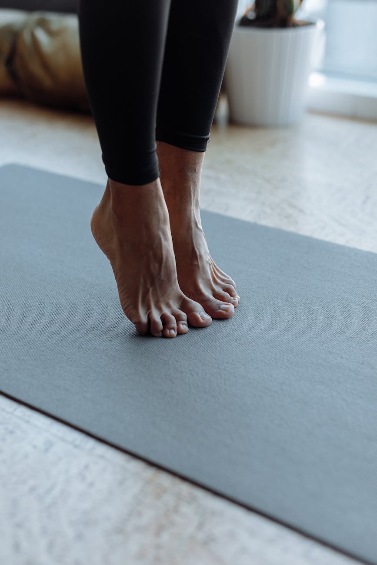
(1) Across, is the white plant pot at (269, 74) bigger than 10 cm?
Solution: yes
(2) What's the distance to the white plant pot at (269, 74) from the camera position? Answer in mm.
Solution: about 2043 mm
